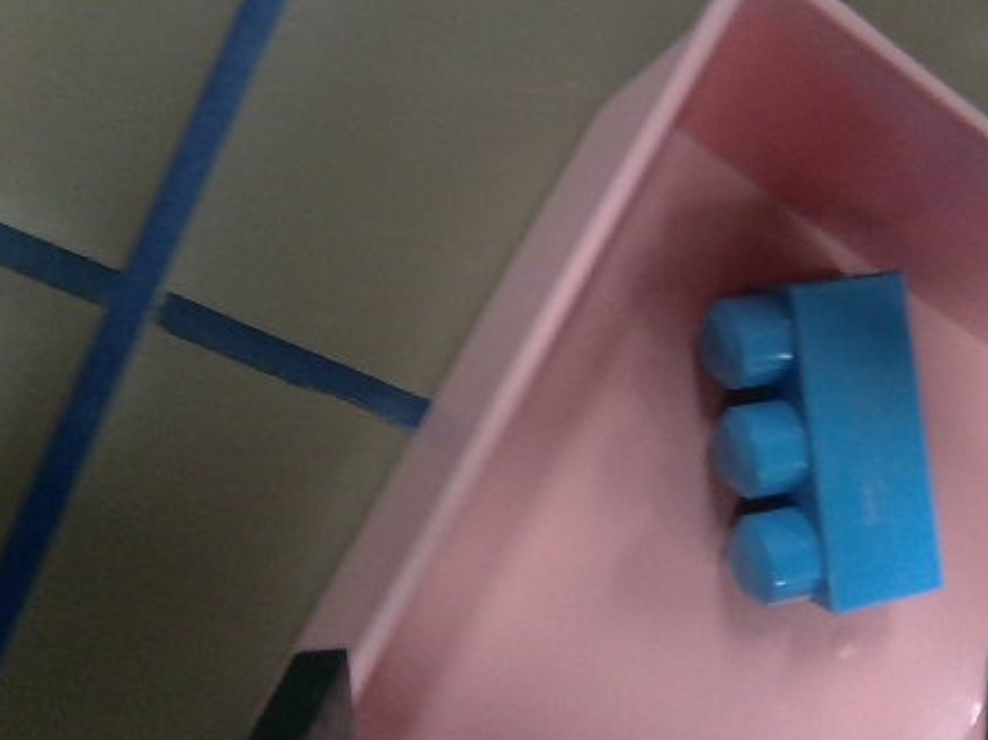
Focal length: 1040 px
In the real world, how long is the block at [820, 444]? -> around 9.7 cm
open gripper how much for the block at [820, 444]? -> around 6.4 cm
